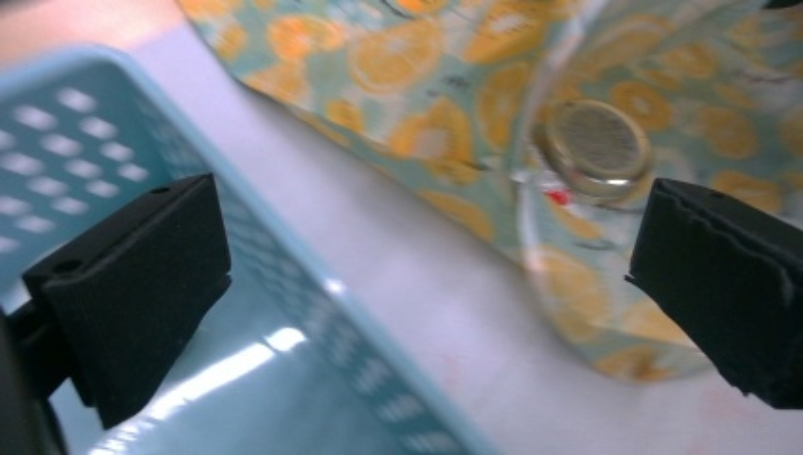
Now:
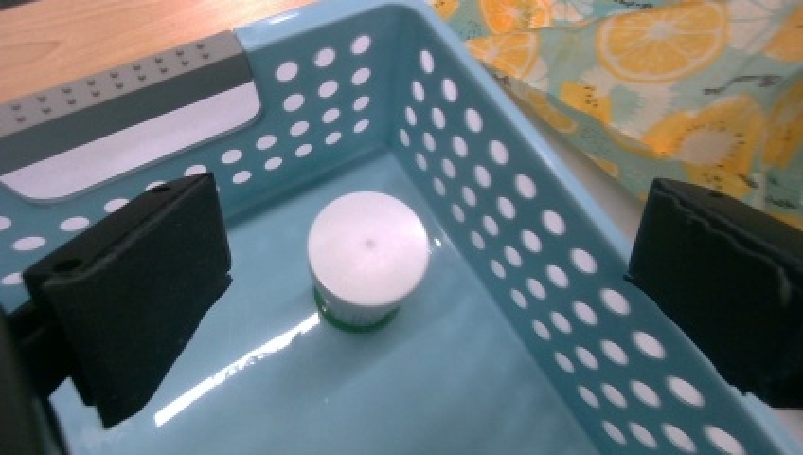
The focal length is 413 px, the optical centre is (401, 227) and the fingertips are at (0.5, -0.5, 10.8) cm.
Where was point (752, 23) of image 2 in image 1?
[456, 32]
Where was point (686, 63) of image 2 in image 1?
[413, 71]
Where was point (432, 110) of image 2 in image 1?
[183, 154]
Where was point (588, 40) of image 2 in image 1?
[343, 61]
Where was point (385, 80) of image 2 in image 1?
[137, 130]
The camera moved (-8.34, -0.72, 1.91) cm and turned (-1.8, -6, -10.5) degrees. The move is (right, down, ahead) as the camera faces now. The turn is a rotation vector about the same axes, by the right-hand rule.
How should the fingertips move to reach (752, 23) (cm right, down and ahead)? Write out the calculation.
In image 1: (456, 32)
Lens distortion: small
With the camera's turn undone = (456, 32) rotated by (1.8, 6, 10.5) degrees = (539, 29)
Parallax in x = 539 - 752 = -213 px
Pixels from centre = 539 - 401 = 138 px
Depth = (focal length * move right - pixels from centre * move ahead) / parallax = (413 * (-8.34) - 138 * 1.91) / (-213) = (-3444.42 - 263.58) / (-213) = -3708 / (-213) = 17.4 cm
Right of the camera ≈ 14.9 cm
Down from the camera ≈ -8.7 cm
Offset = (right, down, depth) - fingertips = (14.9, -8.7, 17.4) - (0.5, -0.5, 10.8) = (14.4, -8.2, 6.6) cm
Between the fingers? no
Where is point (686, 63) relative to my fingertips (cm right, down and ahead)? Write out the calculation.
In image 1: (413, 71)
Lens distortion: small
With the camera's turn undone = (413, 71) rotated by (1.8, 6, 10.5) degrees = (487, 63)
Parallax in x = 487 - 686 = -199 px
Pixels from centre = 487 - 401 = 86 px
Depth = (focal length * move right - pixels from centre * move ahead) / parallax = (413 * (-8.34) - 86 * 1.91) / (-199) = (-3444.42 - 164.26) / (-199) = -3608.68 / (-199) = 18.1 cm
Right of the camera ≈ 12.7 cm
Down from the camera ≈ -7.3 cm
Offset = (right, down, depth) - fingertips = (12.7, -7.3, 18.1) - (0.5, -0.5, 10.8) = (12.2, -6.8, 7.3) cm
Between the fingers? no
